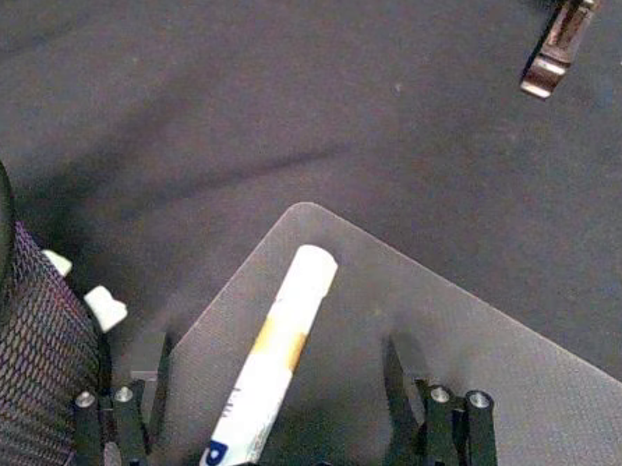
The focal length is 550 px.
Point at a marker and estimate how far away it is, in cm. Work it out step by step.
Pixel: (278, 349)
Endpoints: (247, 354), (292, 374)
Size in the image = sqrt((292 - 247)^2 + (374 - 354)^2) = 49 px
Real size: about 1.5 cm
Depth = focal length * real size / size in the image = 550 * 1.5 / 49 = 16.8 cm
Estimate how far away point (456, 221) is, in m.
0.213
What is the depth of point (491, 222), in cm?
21.2
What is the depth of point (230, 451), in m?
0.158
